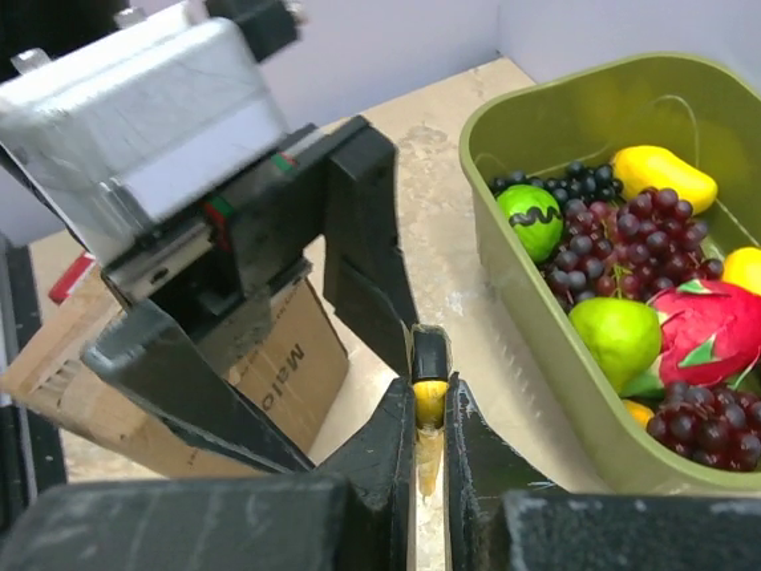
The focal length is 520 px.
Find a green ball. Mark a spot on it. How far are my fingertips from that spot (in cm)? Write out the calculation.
Where the fingertips would meet: at (430, 389), depth ≈ 14.9 cm
Green ball: at (533, 213), depth ≈ 48.6 cm
Ahead = object depth - fingertip depth = 48.6 - 14.9 = 33.7 cm
Right of the fingertips ≈ 9.2 cm
Down from the fingertips ≈ -12.4 cm
Distance = √(ahead² + right² + down²) = √(33.7² + 9.2² + (-12.4)²) = 37.1 cm
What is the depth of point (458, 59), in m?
0.78
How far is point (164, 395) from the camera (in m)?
0.14
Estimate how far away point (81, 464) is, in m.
0.50
